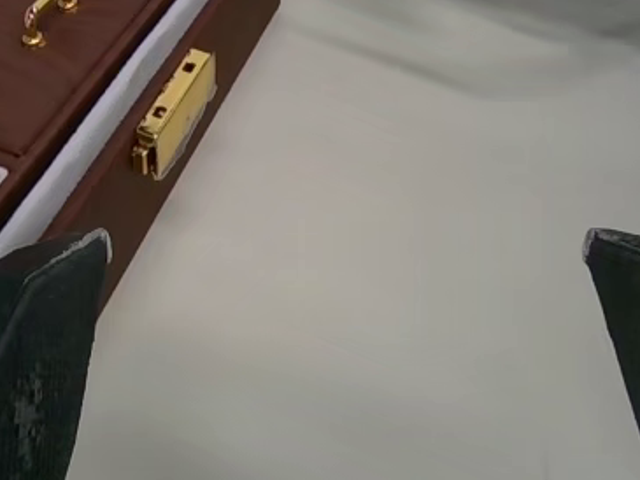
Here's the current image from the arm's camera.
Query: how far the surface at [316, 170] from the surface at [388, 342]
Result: 2.5 inches
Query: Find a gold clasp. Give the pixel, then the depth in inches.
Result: [174, 112], 6.4 inches
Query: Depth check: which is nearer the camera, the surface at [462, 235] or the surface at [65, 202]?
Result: the surface at [65, 202]
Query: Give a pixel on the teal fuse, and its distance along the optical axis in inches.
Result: not in the image
